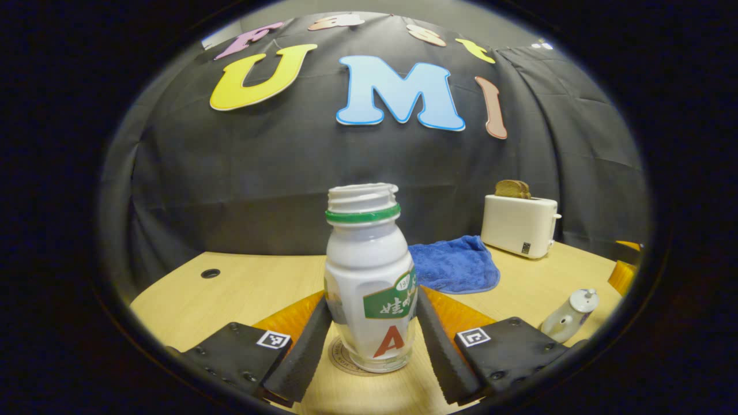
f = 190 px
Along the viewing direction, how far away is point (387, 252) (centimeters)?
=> 9.4 cm.
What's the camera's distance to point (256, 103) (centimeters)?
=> 35.3 cm.
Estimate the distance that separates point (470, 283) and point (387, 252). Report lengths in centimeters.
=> 28.3 cm.
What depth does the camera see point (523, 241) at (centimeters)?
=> 34.2 cm.
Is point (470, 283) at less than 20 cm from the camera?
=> Nope.
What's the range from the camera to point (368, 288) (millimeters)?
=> 89 mm.
